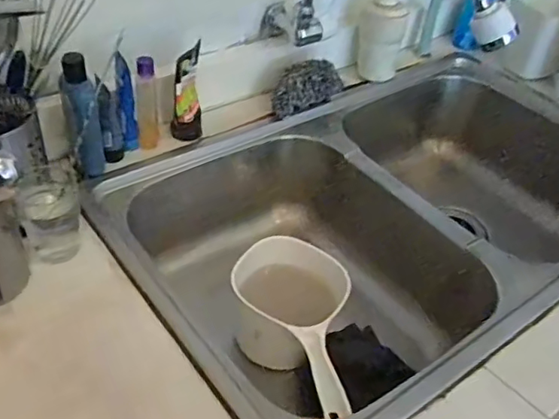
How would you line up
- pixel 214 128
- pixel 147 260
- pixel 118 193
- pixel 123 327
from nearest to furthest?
pixel 123 327 < pixel 147 260 < pixel 118 193 < pixel 214 128

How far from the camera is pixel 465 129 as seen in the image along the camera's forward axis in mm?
1049

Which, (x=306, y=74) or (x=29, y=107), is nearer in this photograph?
(x=29, y=107)

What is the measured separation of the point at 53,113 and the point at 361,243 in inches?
18.66

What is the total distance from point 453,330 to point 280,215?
0.308 metres

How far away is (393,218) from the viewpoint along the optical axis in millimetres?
801

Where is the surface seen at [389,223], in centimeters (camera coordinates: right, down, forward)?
(15.6, 2.2, 80.9)

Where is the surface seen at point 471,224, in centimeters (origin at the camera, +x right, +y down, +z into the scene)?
(33.3, 2.8, 98.9)

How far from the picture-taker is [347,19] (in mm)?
953

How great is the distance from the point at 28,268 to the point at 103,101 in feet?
0.755

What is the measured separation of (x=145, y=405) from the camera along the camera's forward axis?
0.502 meters

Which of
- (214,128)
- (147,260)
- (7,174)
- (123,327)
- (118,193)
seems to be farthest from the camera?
(214,128)

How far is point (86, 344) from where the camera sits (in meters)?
0.537

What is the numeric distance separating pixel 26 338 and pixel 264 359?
0.303 m

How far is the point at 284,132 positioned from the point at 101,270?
382mm

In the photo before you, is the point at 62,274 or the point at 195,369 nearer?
the point at 195,369

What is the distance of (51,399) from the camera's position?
490mm

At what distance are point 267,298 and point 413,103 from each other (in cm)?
56.0

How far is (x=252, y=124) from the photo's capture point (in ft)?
2.816

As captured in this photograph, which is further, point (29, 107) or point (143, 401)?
point (29, 107)

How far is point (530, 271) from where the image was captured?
0.680 metres

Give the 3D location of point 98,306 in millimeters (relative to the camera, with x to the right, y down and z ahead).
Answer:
(-192, 103, 574)

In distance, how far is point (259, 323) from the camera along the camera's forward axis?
70.2 centimetres
